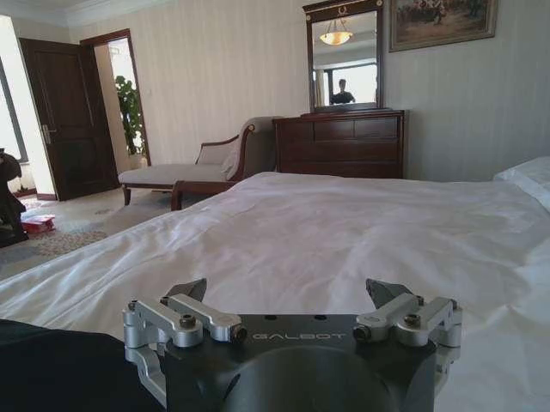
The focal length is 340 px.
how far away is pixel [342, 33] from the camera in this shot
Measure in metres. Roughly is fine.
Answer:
3.1 metres
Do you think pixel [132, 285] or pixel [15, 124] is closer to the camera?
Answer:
pixel [132, 285]
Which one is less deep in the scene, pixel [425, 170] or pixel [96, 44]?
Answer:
pixel [425, 170]
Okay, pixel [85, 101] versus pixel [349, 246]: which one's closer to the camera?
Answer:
pixel [349, 246]
